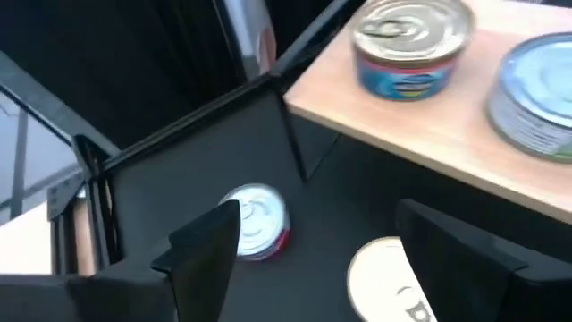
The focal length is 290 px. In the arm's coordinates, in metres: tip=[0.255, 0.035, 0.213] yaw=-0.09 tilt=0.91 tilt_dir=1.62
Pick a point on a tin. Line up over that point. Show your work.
Tin: at (264, 218)
Where the gripper would land: (337, 293)
Error right in the image ≈ -0.074 m
Error up in the image ≈ 0.078 m
Image right, in the arm's axes = (cos(yaw), sin(yaw)) = (cos(-0.09), sin(-0.09)) = (0.996, -0.090)
Image up, in the arm's axes = (-sin(yaw), cos(yaw)) = (0.090, 0.996)
Move = error right × image right + error up × image up = -0.074 × (0.996, -0.090) + 0.078 × (0.090, 0.996) = (-0.067, 0.084) m
New position = tip + move = (0.255, 0.035) + (-0.067, 0.084) = (0.188, 0.119) m
Distance to move = √((-0.067)² + 0.084²) = 0.107 m
Lined up to begin with (within 0.02 m)? 0.107 ≥ 0.02, so no
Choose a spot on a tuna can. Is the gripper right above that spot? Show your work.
Tuna can: at (412, 34)
Where the gripper would land: (337, 293)
Error right in the image ≈ 0.075 m
Error up in the image ≈ 0.149 m
Image right, in the arm's axes = (cos(yaw), sin(yaw)) = (cos(-0.09), sin(-0.09)) = (0.996, -0.090)
Image up, in the arm's axes = (-sin(yaw), cos(yaw)) = (0.090, 0.996)
Move = error right × image right + error up × image up = 0.075 × (0.996, -0.090) + 0.149 × (0.090, 0.996) = (0.088, 0.142) m
New position = tip + move = (0.255, 0.035) + (0.088, 0.142) = (0.343, 0.177) m
Distance to move = √(0.088² + 0.142²) = 0.167 m
Lined up (within 0.02 m)? 0.167 ≥ 0.02, so no
